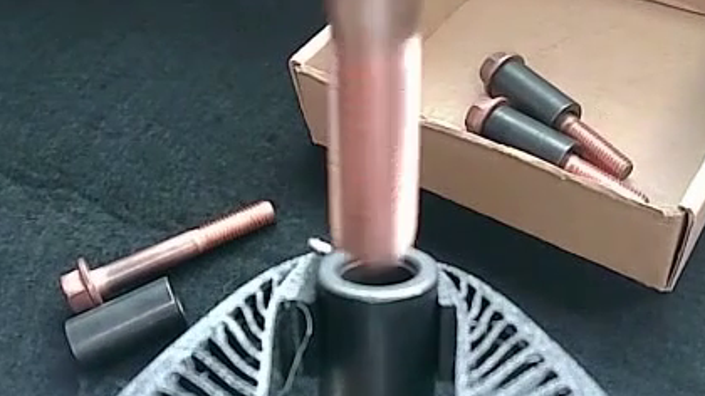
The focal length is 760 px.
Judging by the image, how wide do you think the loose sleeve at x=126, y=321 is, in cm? 1.9 centimetres
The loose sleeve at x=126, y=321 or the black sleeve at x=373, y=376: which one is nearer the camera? The black sleeve
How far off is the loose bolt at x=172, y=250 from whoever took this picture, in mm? 281 millimetres
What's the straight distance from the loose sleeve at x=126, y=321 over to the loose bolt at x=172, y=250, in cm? 3.2 centimetres
